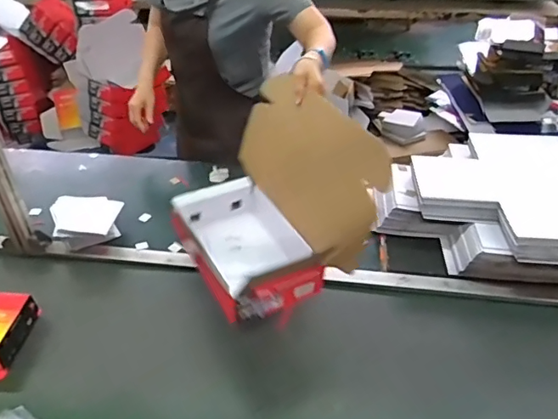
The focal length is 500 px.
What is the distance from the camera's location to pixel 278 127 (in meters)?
1.063

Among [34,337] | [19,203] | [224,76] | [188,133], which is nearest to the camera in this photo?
[34,337]

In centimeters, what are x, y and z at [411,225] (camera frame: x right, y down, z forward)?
(33.4, 3.9, 125.3)

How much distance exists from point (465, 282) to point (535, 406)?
0.358m

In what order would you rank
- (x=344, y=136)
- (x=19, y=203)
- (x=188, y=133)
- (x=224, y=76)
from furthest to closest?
(x=188, y=133) > (x=224, y=76) > (x=19, y=203) > (x=344, y=136)

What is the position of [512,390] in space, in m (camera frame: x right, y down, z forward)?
(0.558, 0.431, 1.193)

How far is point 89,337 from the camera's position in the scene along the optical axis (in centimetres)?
105.8

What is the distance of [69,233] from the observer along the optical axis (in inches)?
47.81

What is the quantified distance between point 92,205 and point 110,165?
298mm

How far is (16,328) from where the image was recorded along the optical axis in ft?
3.290

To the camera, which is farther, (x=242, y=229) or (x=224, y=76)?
(x=224, y=76)

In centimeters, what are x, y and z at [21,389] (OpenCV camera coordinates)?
(-49.8, 34.7, 97.6)

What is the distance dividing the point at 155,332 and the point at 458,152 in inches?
37.28

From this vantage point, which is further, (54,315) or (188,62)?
(188,62)

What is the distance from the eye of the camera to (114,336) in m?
1.072

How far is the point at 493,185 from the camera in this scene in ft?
4.623

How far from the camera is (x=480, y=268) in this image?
1134 mm

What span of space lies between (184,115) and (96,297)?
2.326 ft

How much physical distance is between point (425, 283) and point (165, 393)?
0.627 metres

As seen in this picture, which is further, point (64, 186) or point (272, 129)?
point (64, 186)

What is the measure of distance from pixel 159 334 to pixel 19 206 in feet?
1.492

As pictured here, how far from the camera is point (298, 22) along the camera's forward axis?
126.0cm

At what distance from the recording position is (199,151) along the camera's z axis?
168.5 centimetres
